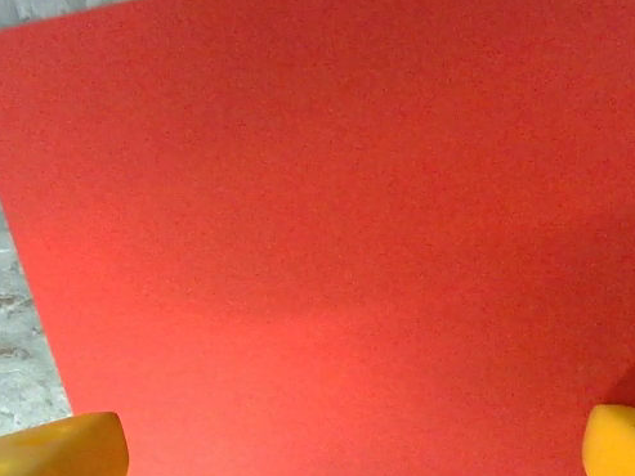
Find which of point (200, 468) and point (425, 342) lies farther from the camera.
That's point (200, 468).
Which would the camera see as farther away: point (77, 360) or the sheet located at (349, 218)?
Point (77, 360) is the more distant one.
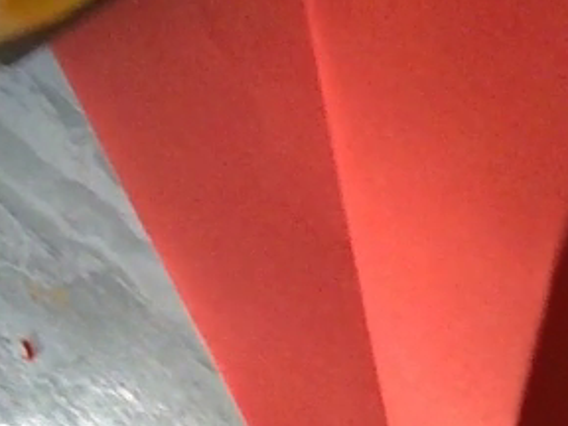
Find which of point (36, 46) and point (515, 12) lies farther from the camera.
That's point (36, 46).
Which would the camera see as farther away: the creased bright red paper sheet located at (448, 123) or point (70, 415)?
Point (70, 415) is the more distant one.
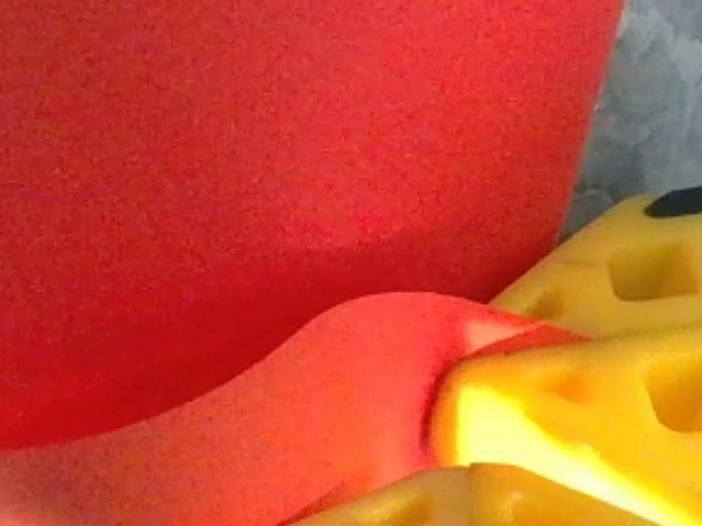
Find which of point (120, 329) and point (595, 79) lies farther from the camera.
That's point (595, 79).
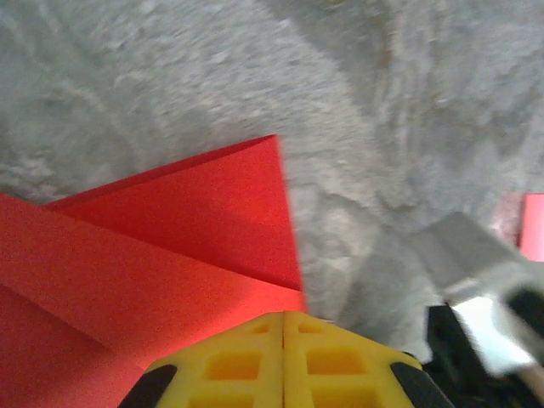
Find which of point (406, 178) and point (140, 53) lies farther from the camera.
That's point (406, 178).
